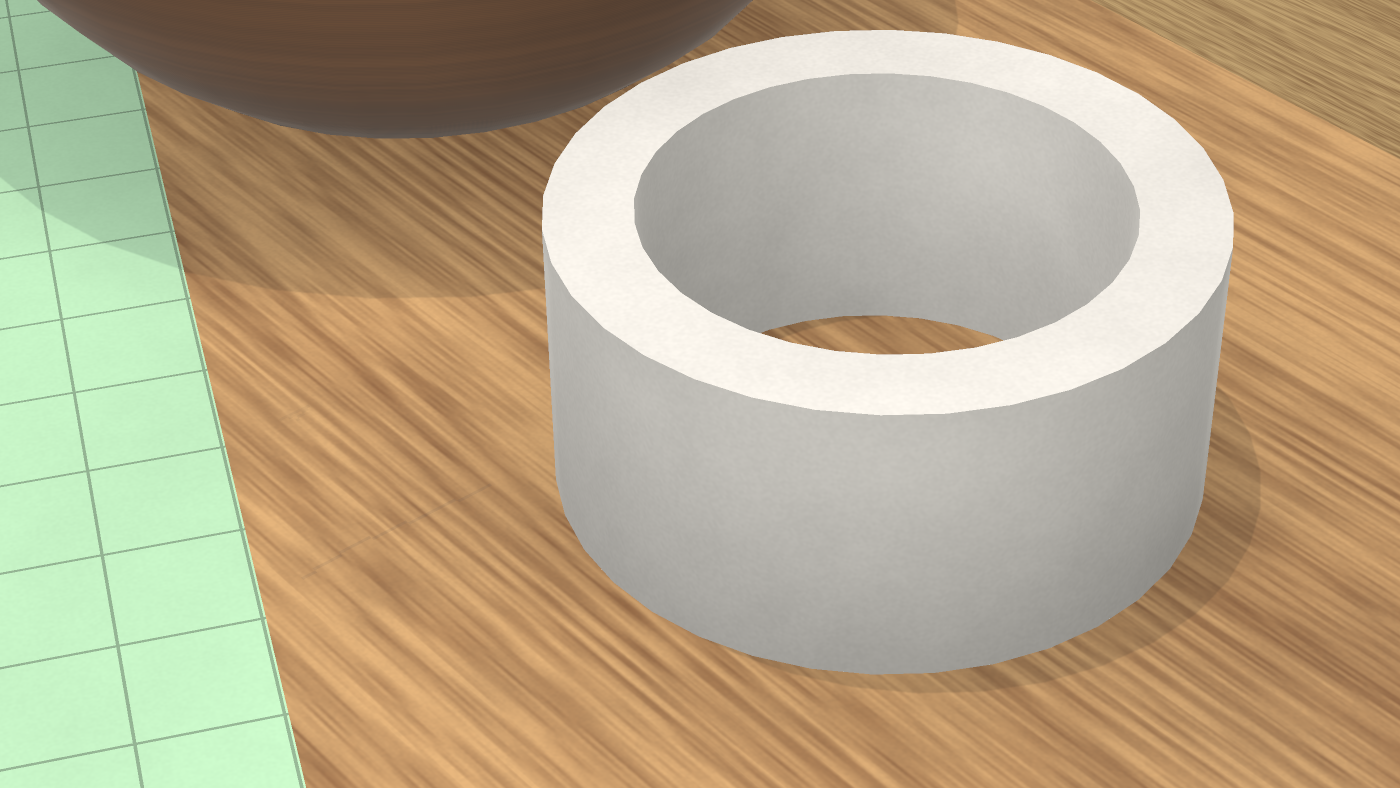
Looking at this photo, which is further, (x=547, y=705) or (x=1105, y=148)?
(x=1105, y=148)

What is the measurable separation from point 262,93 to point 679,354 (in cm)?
12.6

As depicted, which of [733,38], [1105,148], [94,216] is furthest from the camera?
[733,38]

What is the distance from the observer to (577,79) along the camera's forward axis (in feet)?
1.636

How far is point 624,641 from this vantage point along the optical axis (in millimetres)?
426

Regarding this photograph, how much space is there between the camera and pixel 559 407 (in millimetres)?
437

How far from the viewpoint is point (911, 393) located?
1.295 feet

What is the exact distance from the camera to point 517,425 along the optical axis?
0.468 metres

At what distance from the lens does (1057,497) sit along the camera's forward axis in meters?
0.406

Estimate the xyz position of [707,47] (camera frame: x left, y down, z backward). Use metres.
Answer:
(-0.001, -0.068, -0.563)

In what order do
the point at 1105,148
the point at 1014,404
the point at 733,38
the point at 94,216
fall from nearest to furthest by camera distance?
the point at 1014,404 → the point at 1105,148 → the point at 94,216 → the point at 733,38

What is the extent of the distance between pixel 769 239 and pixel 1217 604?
3.89 inches

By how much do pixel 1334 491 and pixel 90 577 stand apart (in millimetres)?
194

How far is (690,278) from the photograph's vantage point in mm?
468

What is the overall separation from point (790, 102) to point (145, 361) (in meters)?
0.117

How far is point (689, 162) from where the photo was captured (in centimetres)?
45.5

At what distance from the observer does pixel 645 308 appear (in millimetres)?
411

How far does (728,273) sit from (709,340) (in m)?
0.072

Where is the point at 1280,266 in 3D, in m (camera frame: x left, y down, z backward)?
(-0.101, -0.022, -0.501)

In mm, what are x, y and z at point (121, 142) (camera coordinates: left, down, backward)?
(108, -47, -538)

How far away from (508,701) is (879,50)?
126mm

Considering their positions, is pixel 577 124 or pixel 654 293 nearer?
pixel 654 293
